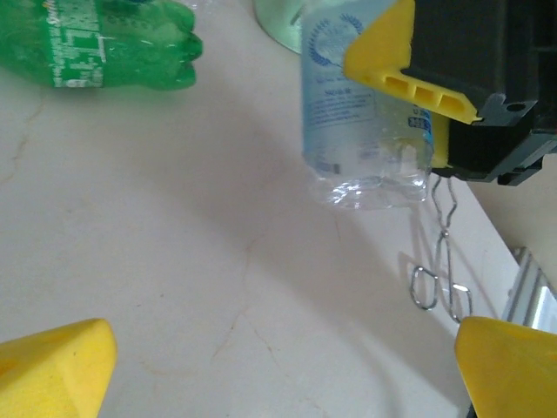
| range to the bottle at (57,43) from gripper tips | 20.9 centimeters |
